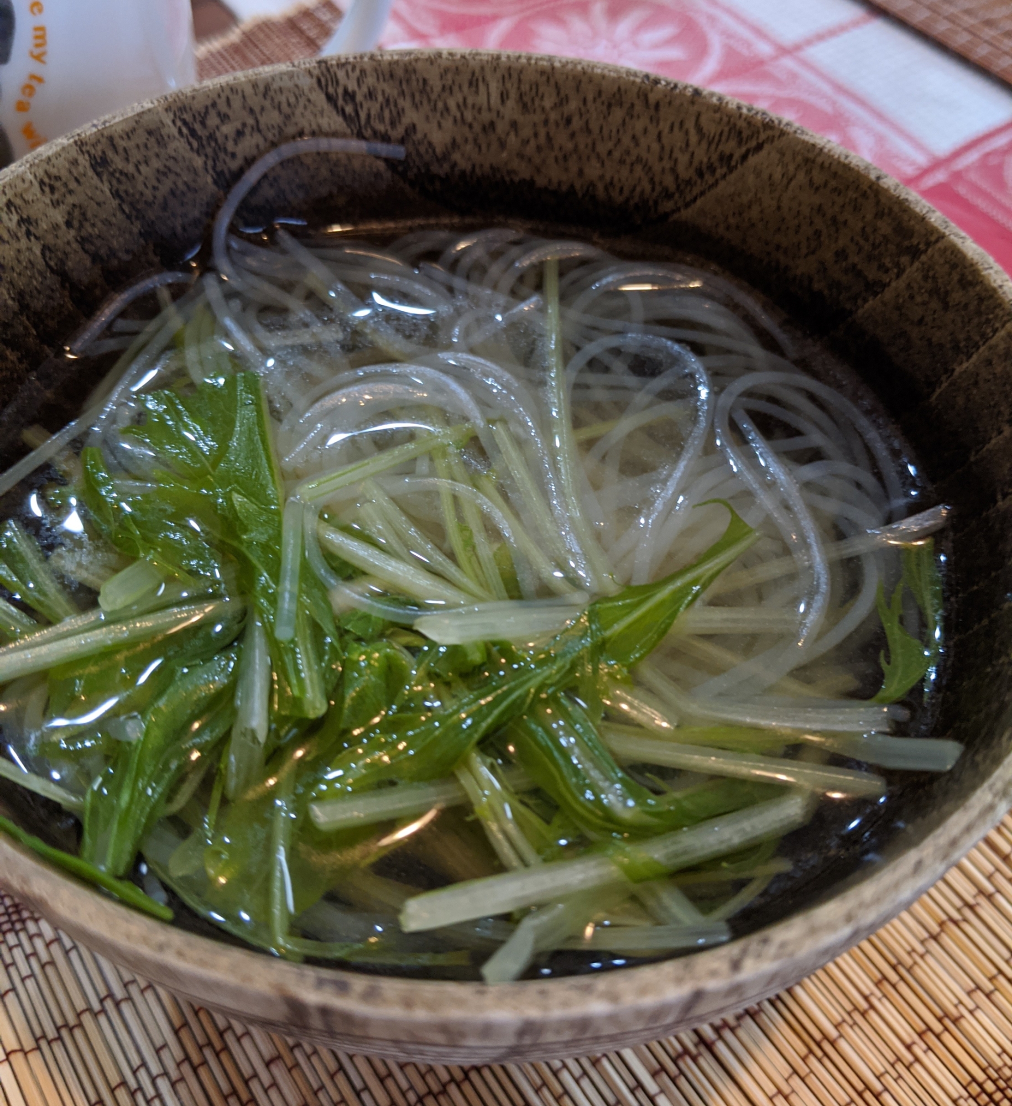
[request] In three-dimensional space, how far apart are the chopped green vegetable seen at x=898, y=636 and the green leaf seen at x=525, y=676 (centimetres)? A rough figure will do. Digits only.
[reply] 5
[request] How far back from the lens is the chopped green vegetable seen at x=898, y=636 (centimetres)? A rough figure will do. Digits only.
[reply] 16
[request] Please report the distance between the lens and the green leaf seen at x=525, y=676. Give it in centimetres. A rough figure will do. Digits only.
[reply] 14
